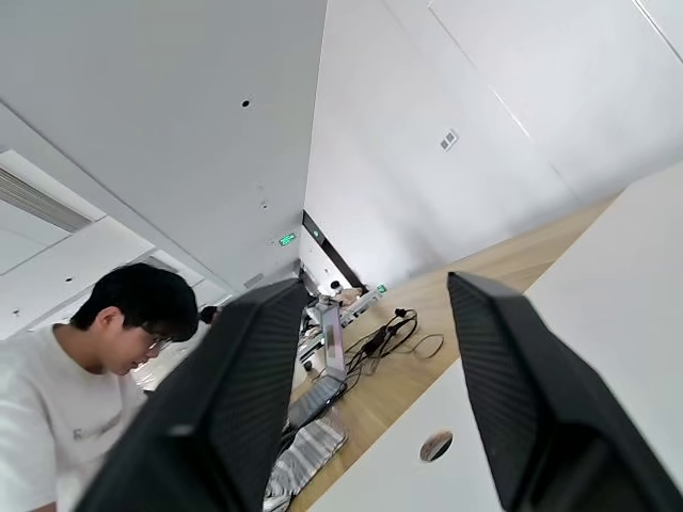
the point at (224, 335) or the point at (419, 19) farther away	The point at (419, 19)
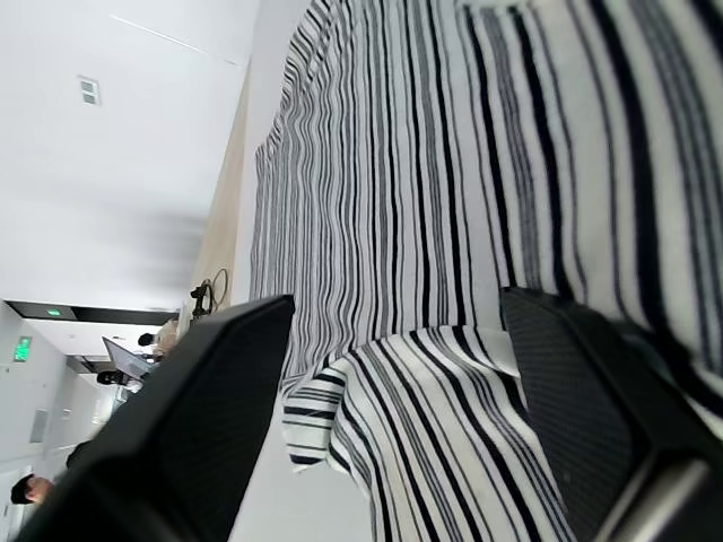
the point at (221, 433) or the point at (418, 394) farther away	The point at (418, 394)
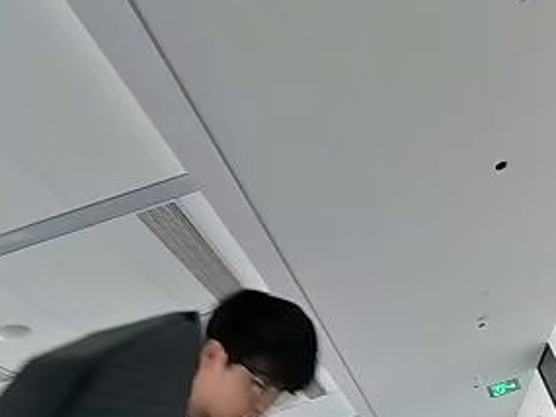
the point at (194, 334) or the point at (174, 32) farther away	The point at (174, 32)
